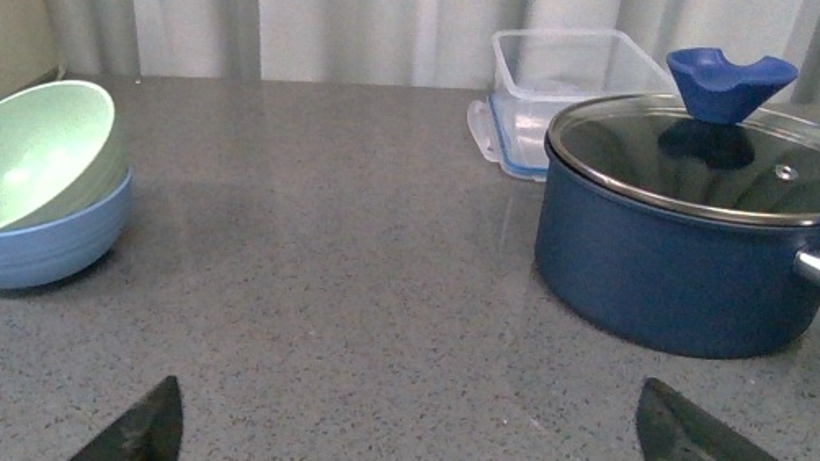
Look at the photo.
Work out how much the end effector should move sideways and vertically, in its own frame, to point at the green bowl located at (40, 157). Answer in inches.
The alignment correction needed for the green bowl located at (40, 157) in the tool frame is 8.5 in to the left and 3.9 in down.
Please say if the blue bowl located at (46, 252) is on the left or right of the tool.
Left.
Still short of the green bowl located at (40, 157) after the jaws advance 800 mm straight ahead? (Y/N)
N
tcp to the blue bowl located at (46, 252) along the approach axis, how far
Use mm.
The blue bowl located at (46, 252) is 234 mm ahead.
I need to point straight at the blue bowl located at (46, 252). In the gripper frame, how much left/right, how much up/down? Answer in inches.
In the gripper's frame, pointing the fingers straight at the blue bowl located at (46, 252) calls for a shift of 6.8 in to the left and 4.4 in down.
